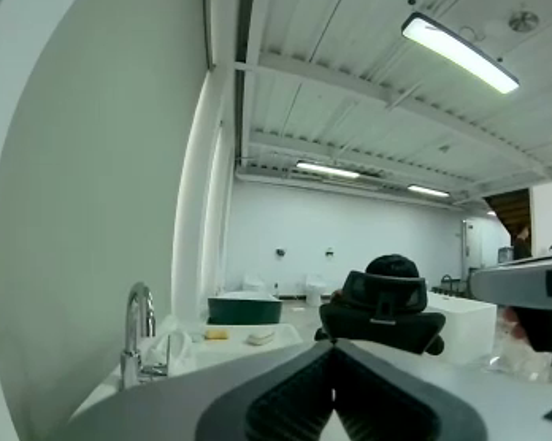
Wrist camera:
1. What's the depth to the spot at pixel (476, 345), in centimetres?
179.2cm
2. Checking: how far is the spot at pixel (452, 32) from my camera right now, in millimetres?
1041mm
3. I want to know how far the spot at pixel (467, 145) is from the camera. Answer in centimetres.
289.4cm
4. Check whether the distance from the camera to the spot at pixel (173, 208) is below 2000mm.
yep
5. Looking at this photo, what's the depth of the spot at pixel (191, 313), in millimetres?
1655mm
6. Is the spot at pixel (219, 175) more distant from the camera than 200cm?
yep
